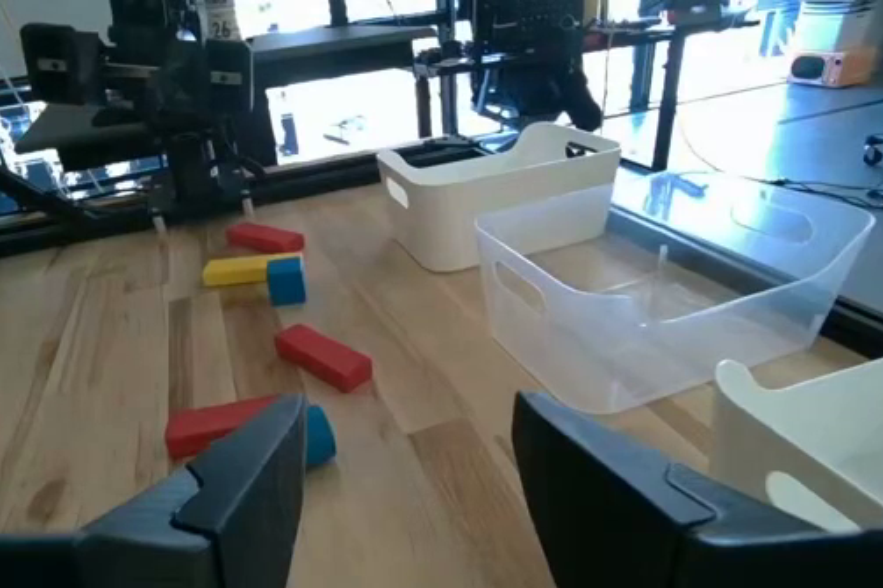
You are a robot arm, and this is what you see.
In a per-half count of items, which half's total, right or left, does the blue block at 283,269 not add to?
right
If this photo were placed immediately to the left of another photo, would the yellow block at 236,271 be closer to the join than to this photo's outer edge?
no
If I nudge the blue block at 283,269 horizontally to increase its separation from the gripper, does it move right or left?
left
